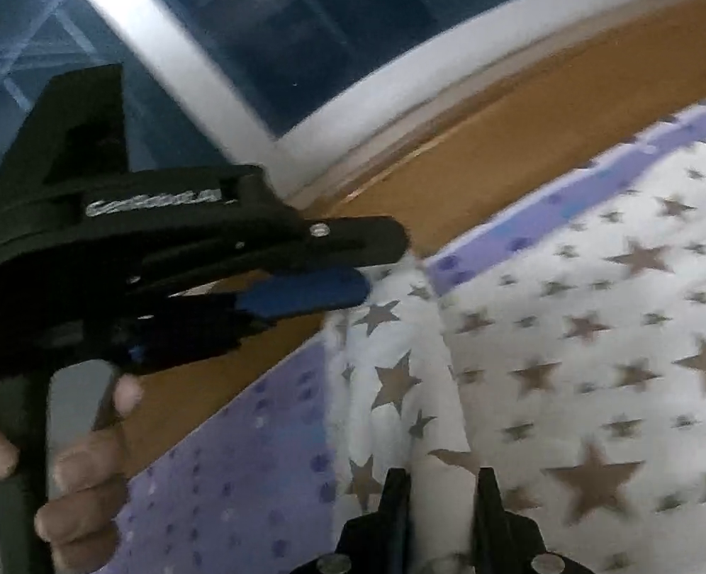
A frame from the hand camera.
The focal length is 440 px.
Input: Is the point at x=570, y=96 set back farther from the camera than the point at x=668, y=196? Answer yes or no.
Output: yes
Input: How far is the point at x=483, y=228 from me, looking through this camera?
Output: 33.3 centimetres
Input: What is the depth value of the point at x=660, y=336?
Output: 16.7 centimetres
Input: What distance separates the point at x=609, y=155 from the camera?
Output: 31.3 centimetres
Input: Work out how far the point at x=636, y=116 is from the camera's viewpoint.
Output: 32.0 centimetres
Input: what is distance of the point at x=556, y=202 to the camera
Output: 30.5 centimetres
